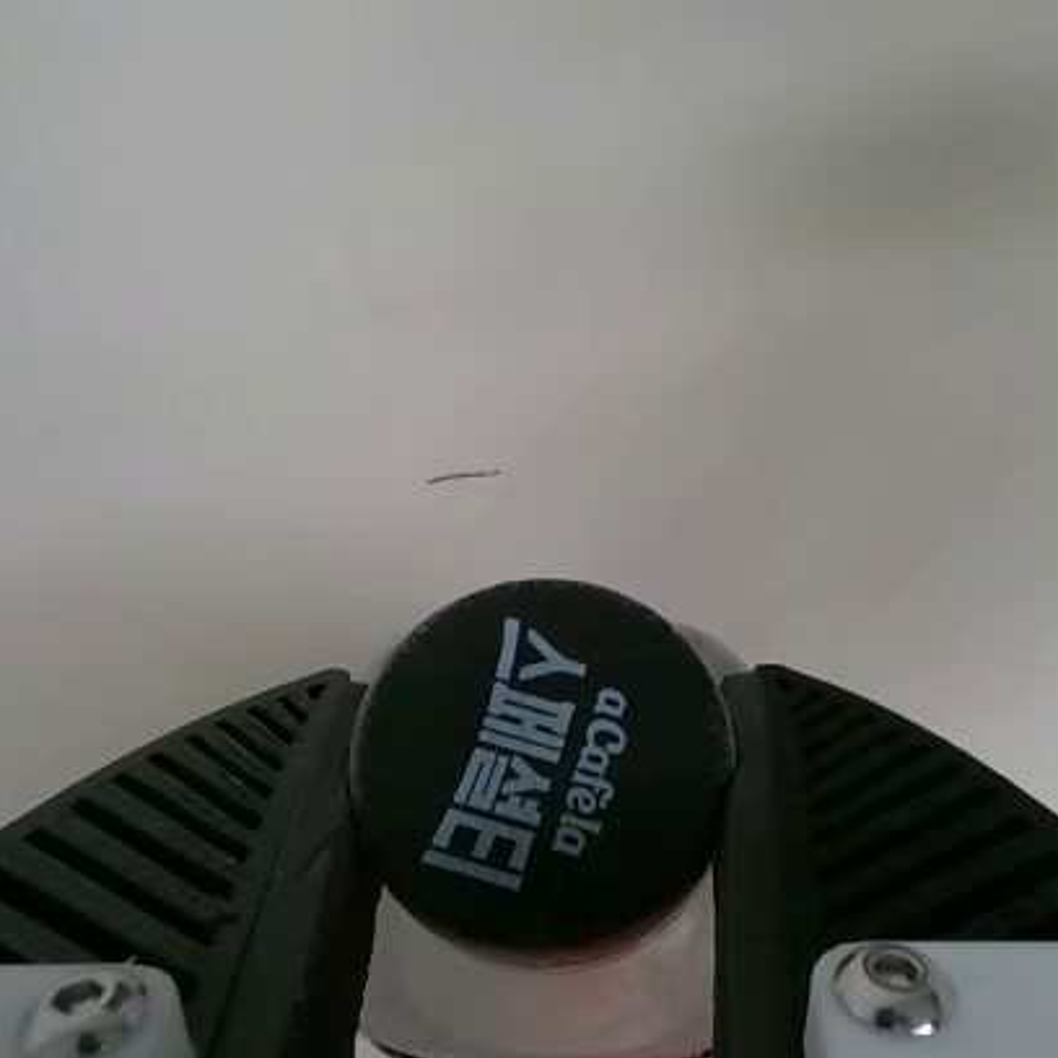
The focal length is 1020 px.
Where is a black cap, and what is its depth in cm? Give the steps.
Pixel: (543, 763)
Edge pixels: (351, 767), (729, 767)
Size in the image = 729 - 351 = 378 px
Physical size: about 4.0 cm
Distance = focal length * physical size / size in the image = 1020 * 4.0 / 378 = 10.8 cm
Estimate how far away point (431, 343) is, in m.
0.34
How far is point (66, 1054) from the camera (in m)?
0.06
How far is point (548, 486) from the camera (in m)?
0.33
